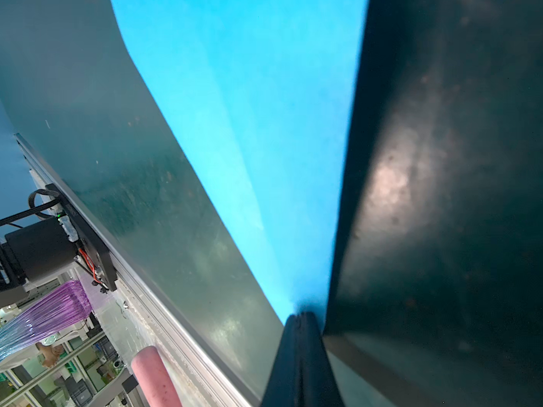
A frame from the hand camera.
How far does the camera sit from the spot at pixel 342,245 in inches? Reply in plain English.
Looks like 2.8 in.
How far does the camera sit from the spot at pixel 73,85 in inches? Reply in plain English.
Looks like 6.7 in.
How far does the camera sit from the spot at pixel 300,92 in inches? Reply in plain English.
Looks like 2.1 in.
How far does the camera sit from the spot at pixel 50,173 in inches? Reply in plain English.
Looks like 15.8 in.
